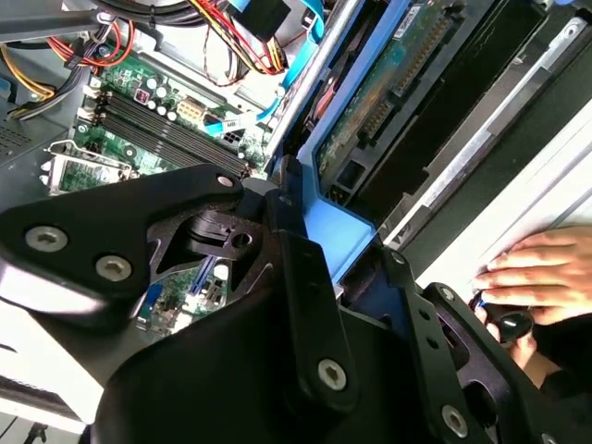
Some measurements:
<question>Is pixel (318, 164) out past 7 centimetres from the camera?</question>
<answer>Yep.</answer>
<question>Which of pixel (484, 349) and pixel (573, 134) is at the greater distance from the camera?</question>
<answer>Pixel (573, 134).</answer>
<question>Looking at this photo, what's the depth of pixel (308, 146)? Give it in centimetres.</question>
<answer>Approximately 16.4 centimetres.</answer>
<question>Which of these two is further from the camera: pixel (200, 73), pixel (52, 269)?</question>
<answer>Pixel (200, 73).</answer>
